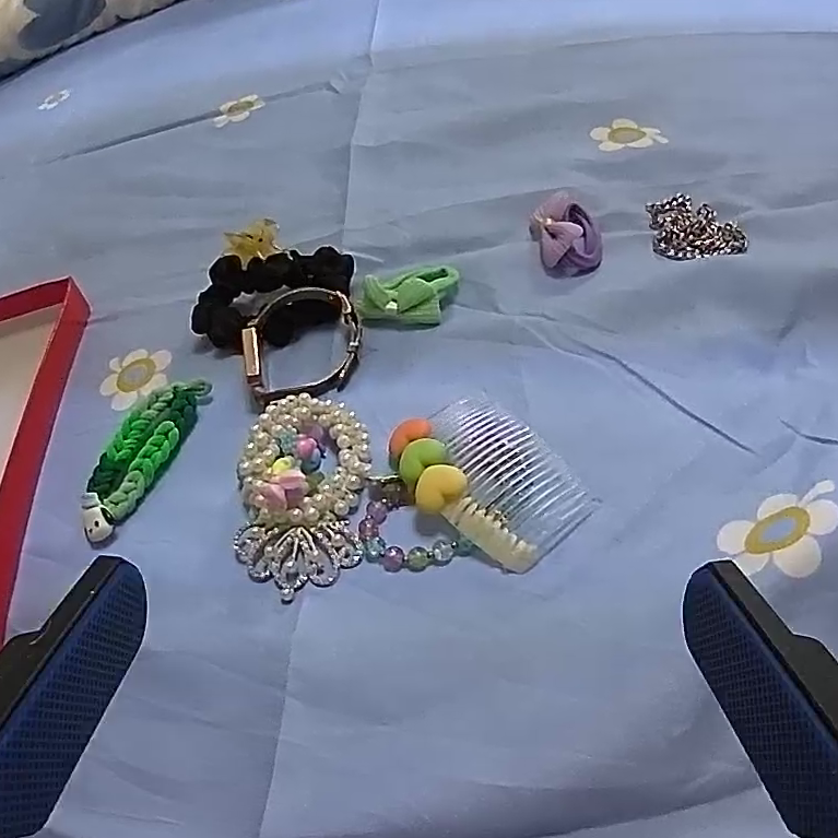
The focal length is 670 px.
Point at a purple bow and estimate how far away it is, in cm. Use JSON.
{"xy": [568, 237], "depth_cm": 32.9}
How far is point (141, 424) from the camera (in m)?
0.304
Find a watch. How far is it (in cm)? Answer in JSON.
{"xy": [304, 344], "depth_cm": 33.7}
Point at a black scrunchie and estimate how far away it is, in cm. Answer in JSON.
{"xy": [244, 284], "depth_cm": 35.3}
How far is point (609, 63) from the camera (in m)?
0.469
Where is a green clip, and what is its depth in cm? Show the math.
Location: (408, 292)
Opposite edges: (357, 300), (453, 295)
Span in pixels = sqrt((453 - 357)**2 + (300 - 295)**2) = 96 px
True span ~ 4.8 cm
Distance from the camera = focal length * true span / span in pixels = 670 * 4.8 / 96 = 33.5 cm
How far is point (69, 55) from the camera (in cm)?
81.2
